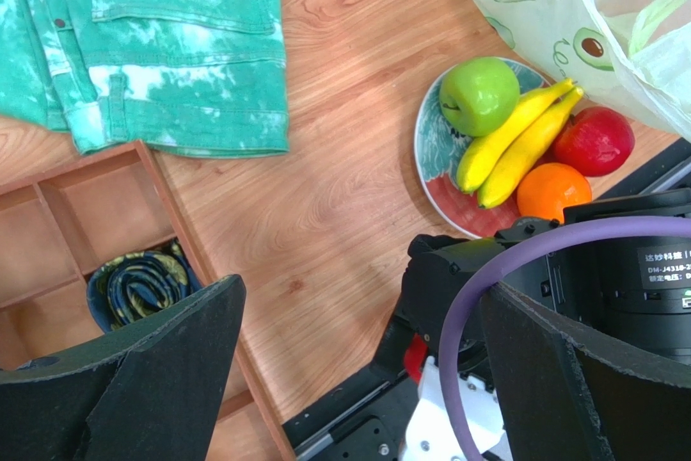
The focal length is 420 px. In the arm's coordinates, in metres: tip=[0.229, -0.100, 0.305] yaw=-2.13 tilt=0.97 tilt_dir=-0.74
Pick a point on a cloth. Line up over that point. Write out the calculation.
Cloth: pixel (116, 71)
Going straight down, the gripper lands at: (291, 270)
Gap right in the picture ≈ -0.163 m
Gap up in the picture ≈ 0.176 m
Picture right, in the arm's axes = (cos(yaw), sin(yaw)) = (cos(-2.13), sin(-2.13)) = (-0.531, -0.848)
Picture up, in the arm's axes = (-sin(yaw), cos(yaw)) = (0.848, -0.531)
Move = gap right · picture right + gap up · picture up = -0.163 · (-0.531, -0.848) + 0.176 · (0.848, -0.531) = (0.236, 0.045) m
Target = tip + move = (0.229, -0.100) + (0.236, 0.045) = (0.465, -0.055) m
Length of the move = √(0.236² + 0.045²) = 0.240 m
Already lined up (within 0.02 m)? 0.240 ≥ 0.02, so no
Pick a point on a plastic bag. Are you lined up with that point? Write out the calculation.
Plastic bag: pixel (661, 56)
Going straight down, the gripper lands at: (291, 270)
Gap right in the picture ≈ 0.309 m
Gap up in the picture ≈ 0.196 m
Picture right, in the arm's axes = (cos(yaw), sin(yaw)) = (cos(-2.13), sin(-2.13)) = (-0.531, -0.848)
Picture up, in the arm's axes = (-sin(yaw), cos(yaw)) = (0.848, -0.531)
Move = gap right · picture right + gap up · picture up = 0.309 · (-0.531, -0.848) + 0.196 · (0.848, -0.531) = (0.002, -0.366) m
Target = tip + move = (0.229, -0.100) + (0.002, -0.366) = (0.231, -0.466) m
Length of the move = √(0.002² + (-0.366)²) = 0.366 m
Lined up (within 0.02 m)? 0.366 ≥ 0.02, so no
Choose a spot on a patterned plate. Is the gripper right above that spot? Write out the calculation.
Patterned plate: pixel (440, 145)
Going straight down, the gripper lands at: (291, 270)
Gap right in the picture ≈ 0.163 m
Gap up in the picture ≈ 0.145 m
Picture right, in the arm's axes = (cos(yaw), sin(yaw)) = (cos(-2.13), sin(-2.13)) = (-0.531, -0.848)
Picture up, in the arm's axes = (-sin(yaw), cos(yaw)) = (0.848, -0.531)
Move = gap right · picture right + gap up · picture up = 0.163 · (-0.531, -0.848) + 0.145 · (0.848, -0.531) = (0.036, -0.215) m
Target = tip + move = (0.229, -0.100) + (0.036, -0.215) = (0.265, -0.315) m
Length of the move = √(0.036² + (-0.215)²) = 0.218 m
Lined up (within 0.02 m)? 0.218 ≥ 0.02, so no
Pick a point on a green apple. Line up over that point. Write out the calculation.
Green apple: pixel (480, 93)
Going straight down, the gripper lands at: (291, 270)
Gap right in the picture ≈ 0.175 m
Gap up in the picture ≈ 0.179 m
Picture right, in the arm's axes = (cos(yaw), sin(yaw)) = (cos(-2.13), sin(-2.13)) = (-0.531, -0.848)
Picture up, in the arm's axes = (-sin(yaw), cos(yaw)) = (0.848, -0.531)
Move = gap right · picture right + gap up · picture up = 0.175 · (-0.531, -0.848) + 0.179 · (0.848, -0.531) = (0.059, -0.243) m
Target = tip + move = (0.229, -0.100) + (0.059, -0.243) = (0.288, -0.343) m
Length of the move = √(0.059² + (-0.243)²) = 0.250 m
Already lined up (within 0.02 m)? 0.250 ≥ 0.02, so no
